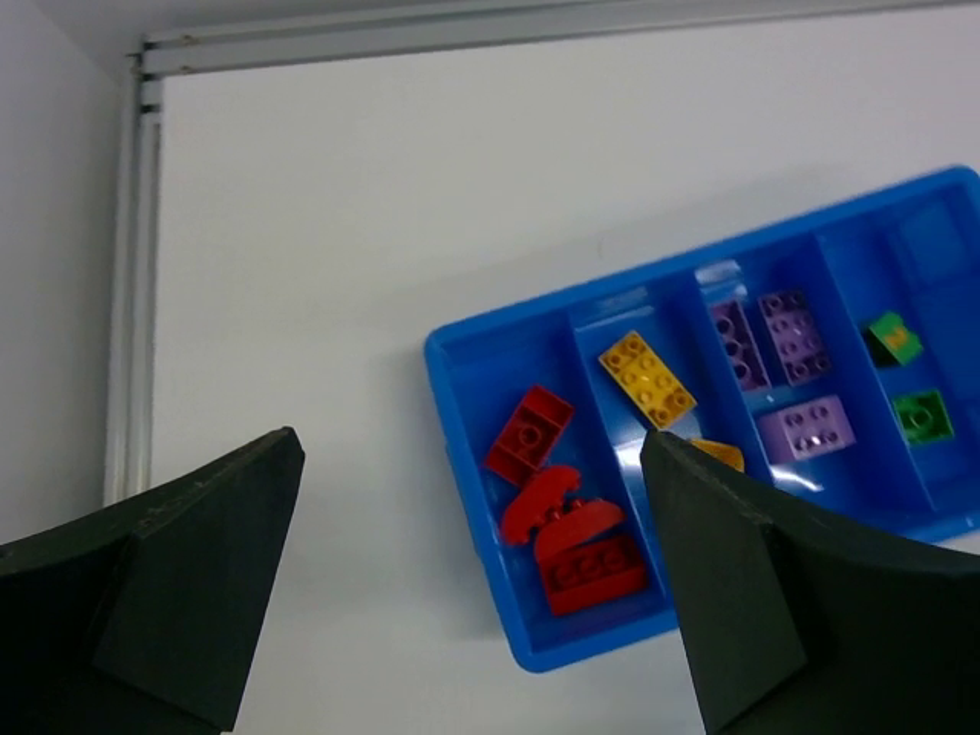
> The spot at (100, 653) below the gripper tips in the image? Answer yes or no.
Yes.
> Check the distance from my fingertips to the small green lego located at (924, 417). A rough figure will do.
That's about 15 inches.
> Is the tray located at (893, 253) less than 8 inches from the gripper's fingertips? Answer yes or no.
No.
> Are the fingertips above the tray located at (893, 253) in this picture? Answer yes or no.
No.
